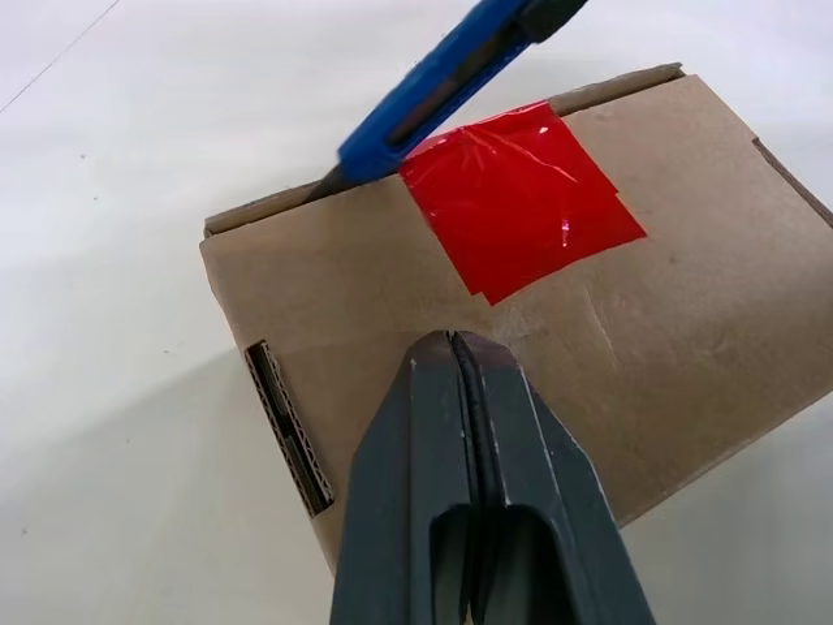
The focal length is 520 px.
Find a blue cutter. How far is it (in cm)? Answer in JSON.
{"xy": [499, 29], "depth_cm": 11.3}
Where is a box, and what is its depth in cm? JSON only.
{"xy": [672, 345], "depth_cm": 10.9}
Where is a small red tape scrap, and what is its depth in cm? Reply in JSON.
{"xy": [516, 202], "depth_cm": 12.3}
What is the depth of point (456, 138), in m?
0.132
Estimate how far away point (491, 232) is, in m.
0.119
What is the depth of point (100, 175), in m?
0.182
